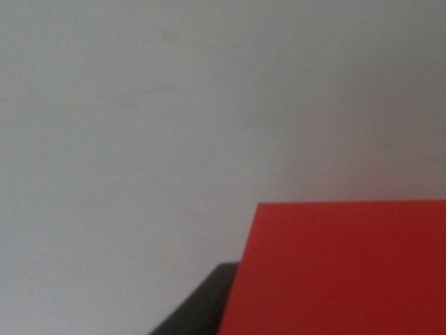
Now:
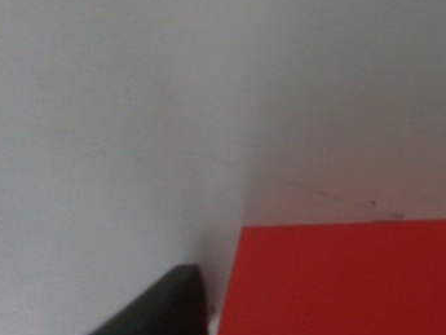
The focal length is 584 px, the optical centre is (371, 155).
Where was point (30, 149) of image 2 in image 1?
[243, 138]
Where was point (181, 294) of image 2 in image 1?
on the gripper
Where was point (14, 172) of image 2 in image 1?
[231, 155]
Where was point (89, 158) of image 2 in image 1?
[285, 144]
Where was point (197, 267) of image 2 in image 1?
on the gripper
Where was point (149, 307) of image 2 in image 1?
on the gripper
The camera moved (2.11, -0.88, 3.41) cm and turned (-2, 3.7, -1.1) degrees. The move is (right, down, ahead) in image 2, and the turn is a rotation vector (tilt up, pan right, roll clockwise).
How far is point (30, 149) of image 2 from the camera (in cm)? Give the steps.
Same point in image 1: (243, 138)
Lens distortion: small
Corrected for the turn = (243, 138) rotated by (2, -3.7, 1.1) degrees = (203, 114)
Disparity in x = 203 - 30 = 173 px
Pixels from centre = 203 - 371 = -168 px
Depth = (focal length * move right - pixels from centre * move ahead) / disparity = (584 * 2.11 - (-168) * 3.41) / 173 = (1232.24 - (-572.88)) / 173 = 1805.12 / 173 = 10.4 cm
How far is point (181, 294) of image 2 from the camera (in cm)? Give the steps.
Same point in image 1: it moves with the camera, so can't triangulate
Depth ≈ 10.1 cm
